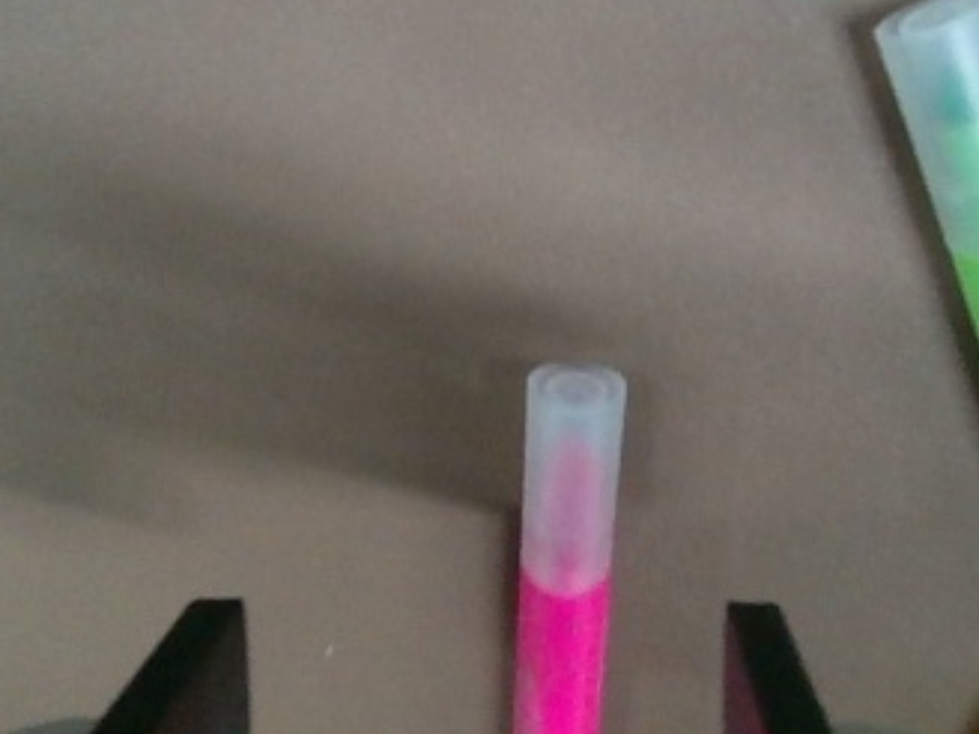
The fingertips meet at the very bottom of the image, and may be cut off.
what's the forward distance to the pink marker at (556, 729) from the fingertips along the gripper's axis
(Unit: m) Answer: About 0.039 m, forward only.
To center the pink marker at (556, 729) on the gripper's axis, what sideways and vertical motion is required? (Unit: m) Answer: Go 0.010 m to the right and 0.024 m down.
